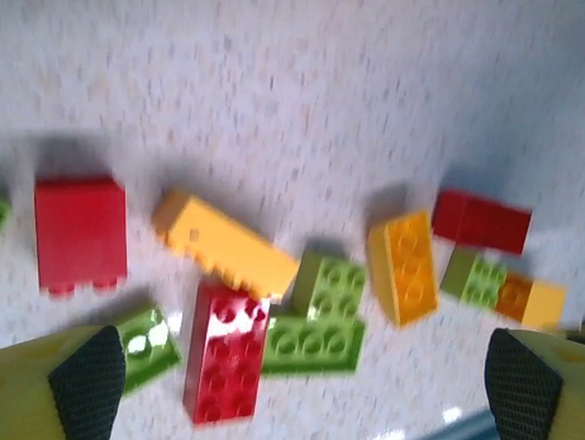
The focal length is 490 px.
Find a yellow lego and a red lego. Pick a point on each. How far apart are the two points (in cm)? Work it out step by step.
Yellow lego: at (191, 228), depth ≈ 20.5 cm
Red lego: at (79, 213), depth ≈ 18.3 cm
Offset in the image plane ≈ 3.9 cm
Depth offset = 20.5 − 18.3 = 2.2 cm
Straight-line distance = √(offset in the image plane² + depth offset²) = √(3.9² + 2.2²) = 4.5 cm
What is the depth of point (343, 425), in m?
0.298
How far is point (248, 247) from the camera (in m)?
0.218
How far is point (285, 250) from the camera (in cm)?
26.3
